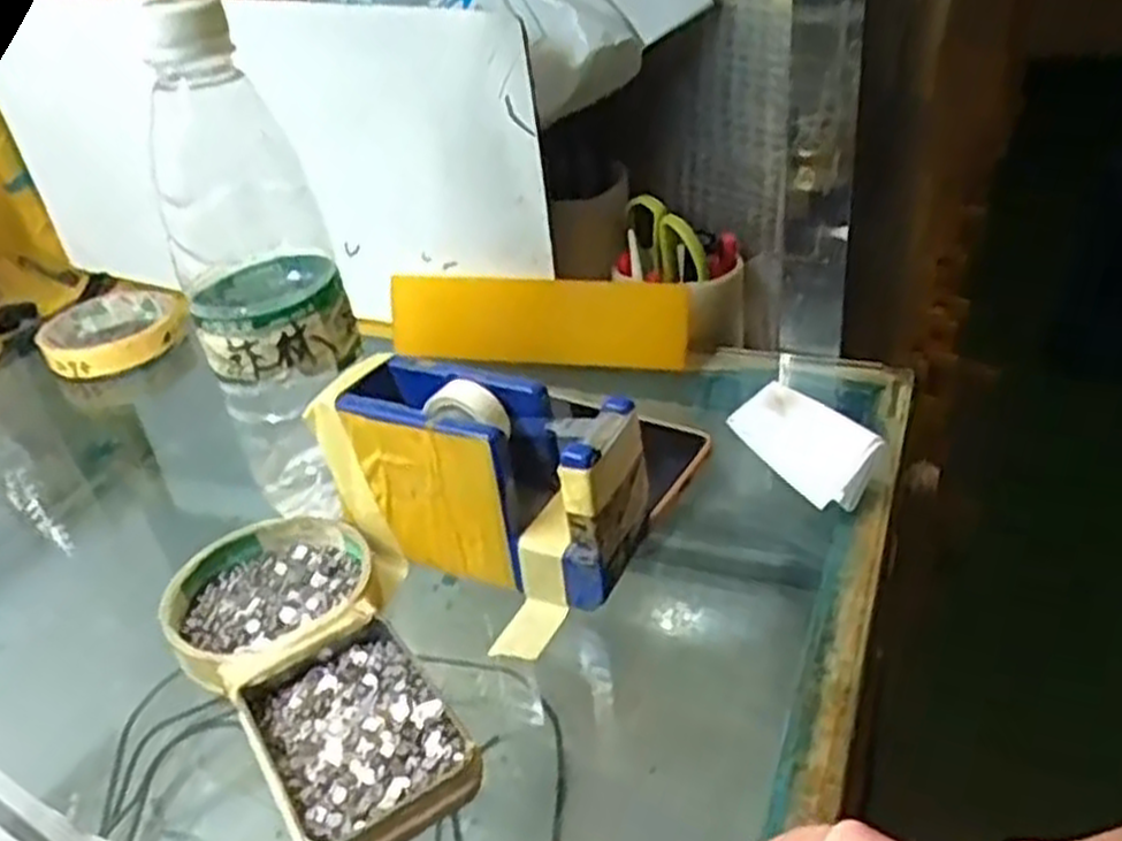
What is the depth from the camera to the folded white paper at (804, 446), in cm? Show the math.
Edge pixels: (730, 414), (864, 491)
Real span parallel to the image plane ≈ 7.2 cm
Span in the image = sqrt((864 - 730)^2 + (491 - 414)^2) = 155 px
Focal length ≈ 910 px
Distance = focal length * real span / span in the image = 910 * 7.2 / 155 = 42.3 cm
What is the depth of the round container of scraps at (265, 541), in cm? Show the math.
Edge pixels: (169, 648), (361, 533)
Real span parallel to the image plane ≈ 9.4 cm
Span in the image = sqrt((361 - 169)^2 + (648 - 533)^2) = 224 px
Distance = focal length * real span / span in the image = 910 * 9.4 / 224 = 38.2 cm
